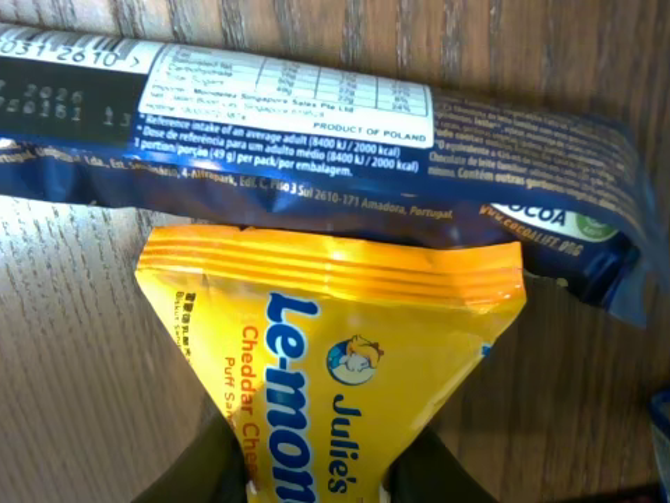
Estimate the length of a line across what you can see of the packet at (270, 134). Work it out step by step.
Actual size: about 2.6 cm
Endpoints: (255, 225), (283, 61)
Apparent size = sqrt((283 - 255)^2 + (225 - 61)^2) = 166 px
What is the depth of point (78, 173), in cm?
7.1
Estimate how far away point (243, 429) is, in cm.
7.2
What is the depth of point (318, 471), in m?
0.073
